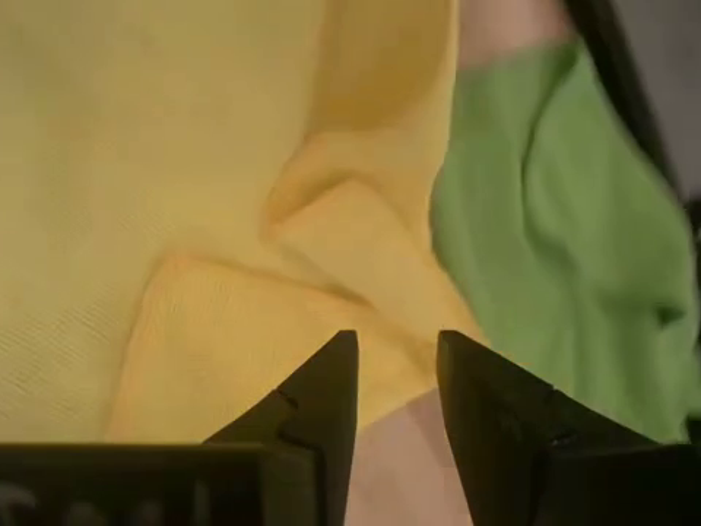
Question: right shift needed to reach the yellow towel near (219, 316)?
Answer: no

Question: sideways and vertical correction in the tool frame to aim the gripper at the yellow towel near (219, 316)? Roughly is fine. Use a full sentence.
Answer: To center the yellow towel near (219, 316) on the tool axis, the gripper moves 7 cm to the left and 4 cm down.

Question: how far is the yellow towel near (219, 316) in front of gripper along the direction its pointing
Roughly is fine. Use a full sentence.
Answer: The approach-axis offset between the TCP and the yellow towel near (219, 316) is 9 cm.

